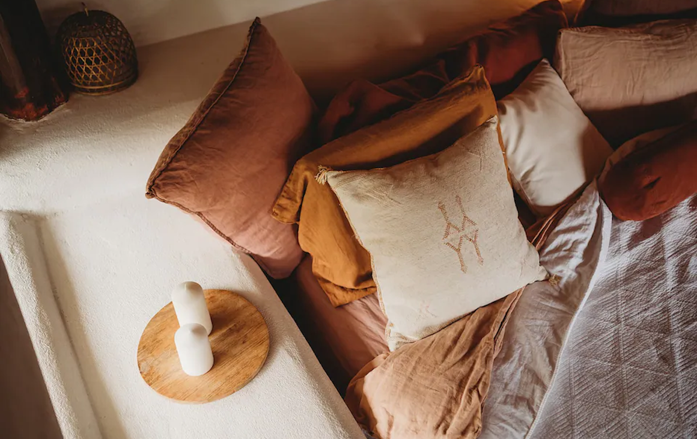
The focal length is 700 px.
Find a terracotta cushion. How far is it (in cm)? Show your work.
Pixel: (242, 154)
Edges: (229, 242), (258, 20)
Size in pixels = sqrt((258 - 229)**2 + (242 - 20)**2) = 224 px
Real size ~ 55.8 cm
Depth = focal length * real size / size in pixels = 700 * 55.8 / 224 = 174.4 cm
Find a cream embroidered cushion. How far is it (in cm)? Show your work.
Pixel: (438, 234)
Edges: (432, 332), (444, 150)
Size in pixels = sqrt((444 - 432)**2 + (332 - 150)**2) = 182 px
Real size ~ 45.4 cm
Depth = focal length * real size / size in pixels = 700 * 45.4 / 182 = 174.6 cm
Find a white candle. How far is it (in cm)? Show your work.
Pixel: (191, 305)
Edges: (179, 284), (207, 333)
Size in pixels = sqrt((207 - 179)**2 + (333 - 284)**2) = 56 px
Real size ~ 12.7 cm
Depth = focal length * real size / size in pixels = 700 * 12.7 / 56 = 158.8 cm
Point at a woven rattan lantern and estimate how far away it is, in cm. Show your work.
Pixel: (97, 52)
Edges: (73, 14), (120, 89)
Size in pixels = sqrt((120 - 73)**2 + (89 - 14)**2) = 89 px
Real size ~ 22.6 cm
Depth = focal length * real size / size in pixels = 700 * 22.6 / 89 = 177.8 cm
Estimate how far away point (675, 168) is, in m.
2.004
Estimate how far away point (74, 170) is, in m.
1.780
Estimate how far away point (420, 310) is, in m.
1.767
